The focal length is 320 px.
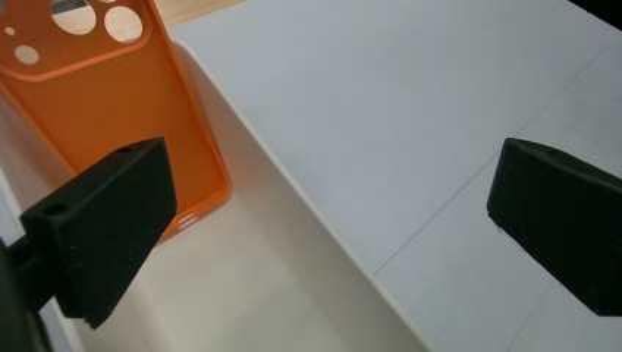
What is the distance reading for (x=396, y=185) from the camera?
260mm

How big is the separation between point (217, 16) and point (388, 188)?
25.0cm

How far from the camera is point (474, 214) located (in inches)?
10.15

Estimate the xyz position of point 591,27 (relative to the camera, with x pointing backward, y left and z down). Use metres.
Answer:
(-0.438, -0.388, -0.207)

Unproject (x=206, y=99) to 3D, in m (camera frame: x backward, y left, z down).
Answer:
(-0.181, 0.060, -0.044)

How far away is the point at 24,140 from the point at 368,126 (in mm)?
235

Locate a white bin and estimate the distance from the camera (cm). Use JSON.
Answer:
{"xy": [294, 192], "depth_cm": 14.0}

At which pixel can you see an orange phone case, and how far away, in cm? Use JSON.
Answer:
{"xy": [109, 96], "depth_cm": 16.3}

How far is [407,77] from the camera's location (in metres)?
0.331

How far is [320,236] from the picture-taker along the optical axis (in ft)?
0.465

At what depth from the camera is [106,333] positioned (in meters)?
0.179

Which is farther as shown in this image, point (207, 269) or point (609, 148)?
point (609, 148)

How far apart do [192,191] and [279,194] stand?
85 millimetres

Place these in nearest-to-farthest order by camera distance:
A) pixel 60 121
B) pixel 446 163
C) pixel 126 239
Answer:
pixel 126 239 → pixel 60 121 → pixel 446 163

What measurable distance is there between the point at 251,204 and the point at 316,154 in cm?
7.8

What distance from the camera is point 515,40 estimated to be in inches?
15.61

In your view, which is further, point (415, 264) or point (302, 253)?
point (415, 264)

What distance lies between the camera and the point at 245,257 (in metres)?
0.211

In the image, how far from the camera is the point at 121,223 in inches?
2.64
